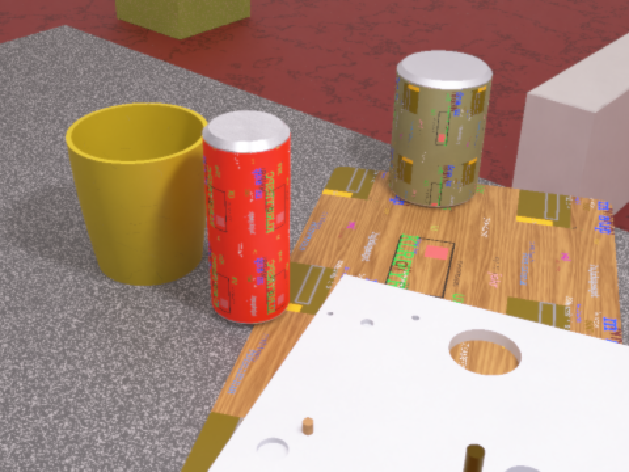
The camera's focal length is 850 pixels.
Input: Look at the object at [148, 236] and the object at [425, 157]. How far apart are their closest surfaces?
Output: Approximately 161mm
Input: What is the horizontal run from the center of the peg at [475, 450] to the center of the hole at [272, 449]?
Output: Approximately 107mm
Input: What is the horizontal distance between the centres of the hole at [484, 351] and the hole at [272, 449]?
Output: Approximately 154mm
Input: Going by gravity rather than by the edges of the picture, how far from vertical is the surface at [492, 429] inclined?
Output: Approximately 90 deg
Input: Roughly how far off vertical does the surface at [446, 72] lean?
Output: Approximately 90 deg
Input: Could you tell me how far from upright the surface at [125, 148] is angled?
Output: Approximately 4 deg
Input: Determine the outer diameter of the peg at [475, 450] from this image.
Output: Approximately 9mm
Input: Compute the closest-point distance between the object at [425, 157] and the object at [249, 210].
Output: Approximately 156mm
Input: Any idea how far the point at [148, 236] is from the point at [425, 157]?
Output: Approximately 231mm
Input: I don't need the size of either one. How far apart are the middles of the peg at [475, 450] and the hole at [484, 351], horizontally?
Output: Approximately 140mm
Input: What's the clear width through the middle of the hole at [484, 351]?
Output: Approximately 45mm
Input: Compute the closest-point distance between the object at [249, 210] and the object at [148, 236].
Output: Approximately 23mm
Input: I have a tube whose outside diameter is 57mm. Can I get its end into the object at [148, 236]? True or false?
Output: True
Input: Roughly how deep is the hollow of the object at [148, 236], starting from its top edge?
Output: Approximately 94mm
